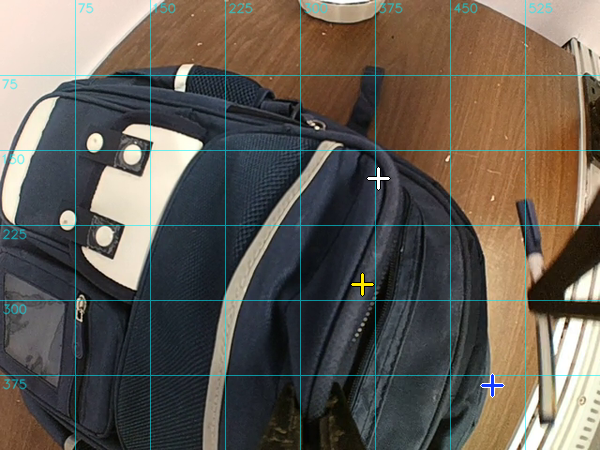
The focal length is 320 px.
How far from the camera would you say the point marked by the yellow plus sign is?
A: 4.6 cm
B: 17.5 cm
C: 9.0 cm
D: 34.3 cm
C
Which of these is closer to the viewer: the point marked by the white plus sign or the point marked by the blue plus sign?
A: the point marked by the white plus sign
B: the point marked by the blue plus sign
A
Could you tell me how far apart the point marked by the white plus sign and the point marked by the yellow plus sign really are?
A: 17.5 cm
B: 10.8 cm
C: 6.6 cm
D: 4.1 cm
D
